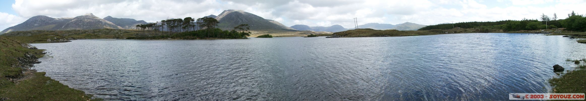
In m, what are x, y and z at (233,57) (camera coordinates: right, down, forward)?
(-9.27, 1.16, 37.62)

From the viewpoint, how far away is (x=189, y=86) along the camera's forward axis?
17.7 m

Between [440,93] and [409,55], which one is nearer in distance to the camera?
[440,93]

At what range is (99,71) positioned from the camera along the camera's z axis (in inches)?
975

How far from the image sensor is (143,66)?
92.2ft

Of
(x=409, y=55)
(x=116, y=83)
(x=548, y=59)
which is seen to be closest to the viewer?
(x=116, y=83)

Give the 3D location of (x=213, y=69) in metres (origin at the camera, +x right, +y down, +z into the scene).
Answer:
(-8.46, 2.00, 25.61)

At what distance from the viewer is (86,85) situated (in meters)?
17.8

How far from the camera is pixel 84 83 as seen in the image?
60.3 ft

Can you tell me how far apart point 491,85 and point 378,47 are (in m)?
41.4

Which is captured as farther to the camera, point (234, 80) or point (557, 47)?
point (557, 47)

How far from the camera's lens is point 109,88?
669 inches

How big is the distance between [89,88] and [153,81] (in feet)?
13.0

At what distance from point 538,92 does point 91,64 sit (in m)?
42.8

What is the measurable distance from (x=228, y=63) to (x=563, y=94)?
28.7 metres

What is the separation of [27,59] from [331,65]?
38421 millimetres

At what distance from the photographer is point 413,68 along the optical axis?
24.4m

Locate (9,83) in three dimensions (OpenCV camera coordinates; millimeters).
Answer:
(-18246, 2154, 15531)

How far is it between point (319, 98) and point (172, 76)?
14278mm

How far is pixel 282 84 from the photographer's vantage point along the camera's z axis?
18344 millimetres

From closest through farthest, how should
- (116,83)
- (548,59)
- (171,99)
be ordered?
(171,99) → (116,83) → (548,59)

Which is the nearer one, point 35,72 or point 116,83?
point 116,83

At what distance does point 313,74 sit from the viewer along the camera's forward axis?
22.2 m
